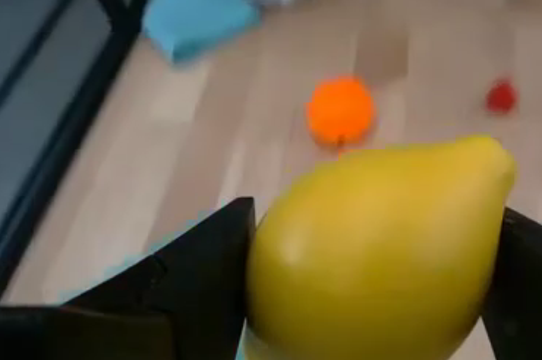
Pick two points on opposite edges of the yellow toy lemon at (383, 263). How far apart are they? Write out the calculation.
True span ~ 4.2 cm
Edge pixels: (249, 259), (491, 267)
Apparent span = sqrt((491 - 249)**2 + (267 - 259)**2) = 242 px
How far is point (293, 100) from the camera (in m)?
0.420
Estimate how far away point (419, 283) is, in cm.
7.4
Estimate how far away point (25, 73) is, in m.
1.863
